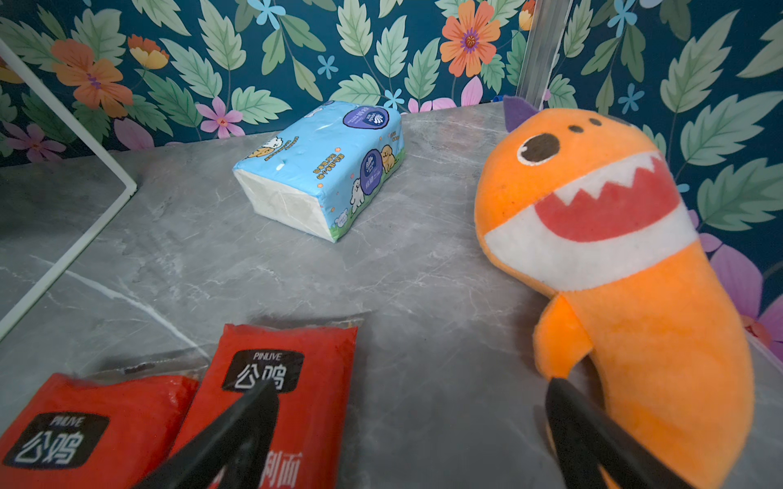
> The blue-and-white tissue pack stays put while the orange plush toy is moved to it. Is that move closer to the camera or farther from the camera?
farther
> Toward which side of the frame must the orange plush toy be moved to get to the blue-and-white tissue pack? Say left or right.
left
